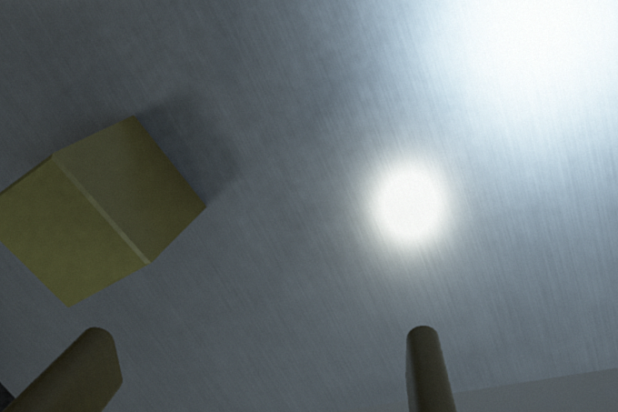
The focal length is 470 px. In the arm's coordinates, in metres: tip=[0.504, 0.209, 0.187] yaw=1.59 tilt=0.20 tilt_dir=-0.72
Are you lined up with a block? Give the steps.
Block: pixel (94, 211)
Going straight down, the gripper lands at: (336, 197)
Offset right in the picture ≈ -0.092 m
Offset up in the picture ≈ 0.016 m (measured parallel to the ground, though from here the point appears below the landing spot)
Picture right, in the arm's axes = (cos(yaw), sin(yaw)) = (cos(1.59), sin(1.59)) = (-0.019, 1.000)
Picture up, in the arm's axes = (-sin(yaw), cos(yaw)) = (-1.000, -0.019)
Move = offset right × picture right + offset up × picture up = -0.092 × (-0.019, 1.000) + 0.016 × (-1.000, -0.019) = (-0.014, -0.092) m
Target = tip + move = (0.504, 0.209) + (-0.014, -0.092) = (0.490, 0.117) m
Length of the move = √((-0.014)² + (-0.092)²) = 0.093 m
Lined up (within 0.02 m)? 0.093 ≥ 0.02, so no
